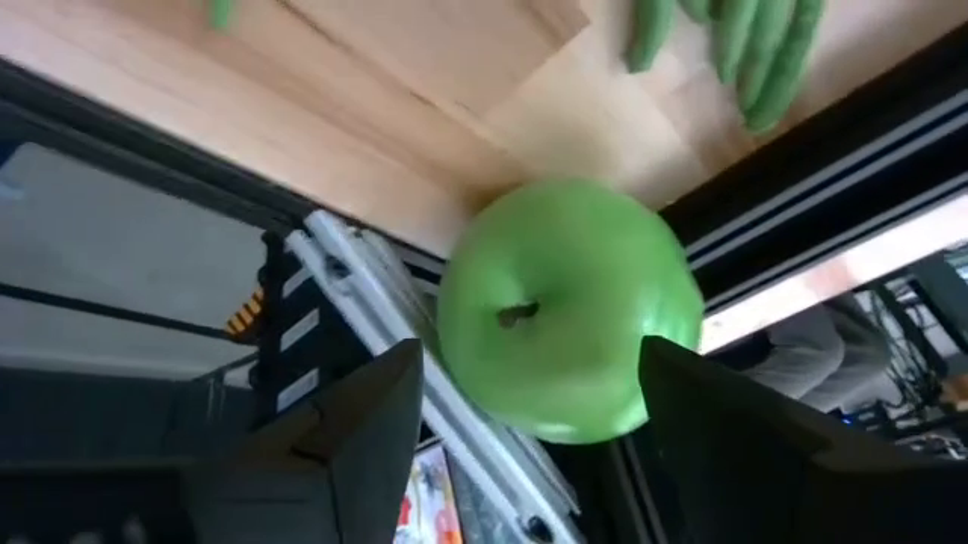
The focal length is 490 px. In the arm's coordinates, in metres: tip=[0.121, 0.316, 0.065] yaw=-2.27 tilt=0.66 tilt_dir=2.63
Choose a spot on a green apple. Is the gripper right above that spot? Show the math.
Green apple: pixel (569, 281)
Where the gripper would land: (496, 129)
Offset right in the picture ≈ 0.012 m
Offset up in the picture ≈ -0.012 m
Picture right, in the arm's axes = (cos(yaw), sin(yaw)) = (cos(-2.27), sin(-2.27)) = (-0.644, -0.765)
Picture up, in the arm's axes = (-sin(yaw), cos(yaw)) = (0.765, -0.644)
Move = offset right × picture right + offset up × picture up = 0.012 × (-0.644, -0.765) + (-0.012) × (0.765, -0.644) = (-0.017, -0.001) m
Target = tip + move = (0.121, 0.316) + (-0.017, -0.001) = (0.104, 0.315) m
Length of the move = √((-0.017)² + (-0.001)²) = 0.017 m
Lined up (within 0.02 m)? 0.017 < 0.02, so yes
